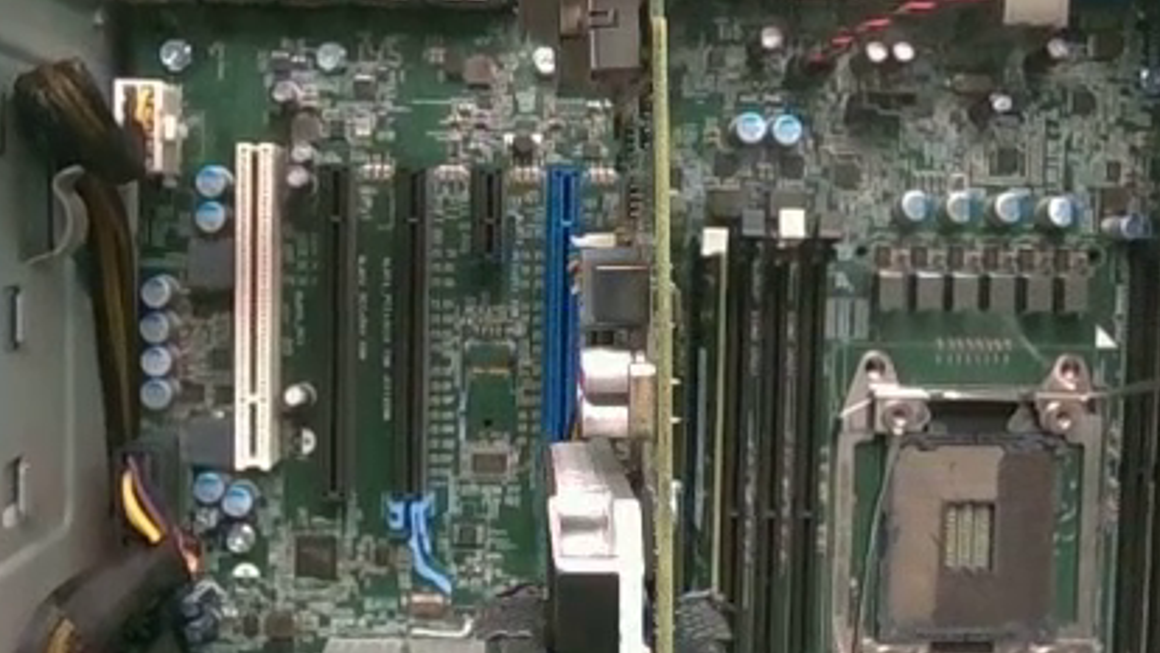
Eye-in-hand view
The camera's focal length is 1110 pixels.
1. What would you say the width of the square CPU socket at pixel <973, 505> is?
4.9 centimeters
